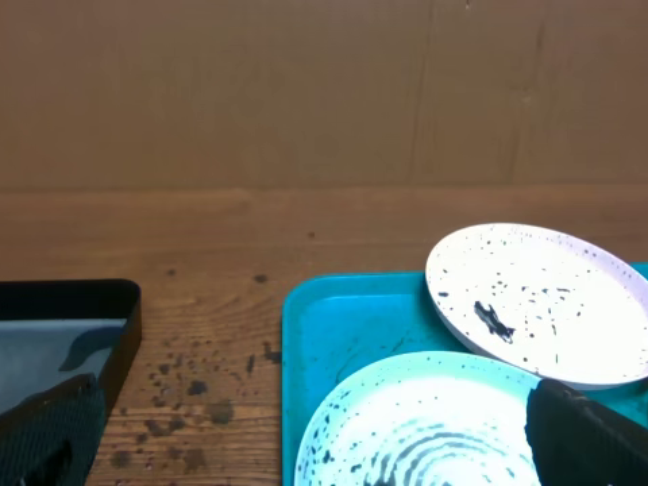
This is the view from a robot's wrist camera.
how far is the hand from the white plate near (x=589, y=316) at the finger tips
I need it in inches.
About 13.4 inches
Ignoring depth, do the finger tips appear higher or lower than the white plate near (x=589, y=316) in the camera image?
Lower
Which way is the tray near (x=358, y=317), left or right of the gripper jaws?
Right
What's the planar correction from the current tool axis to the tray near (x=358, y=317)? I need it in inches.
Right by 1.4 inches / down by 5.7 inches
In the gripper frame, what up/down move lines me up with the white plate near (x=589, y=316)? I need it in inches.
Down by 5.3 inches
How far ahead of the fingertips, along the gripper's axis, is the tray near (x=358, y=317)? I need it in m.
About 0.232 metres
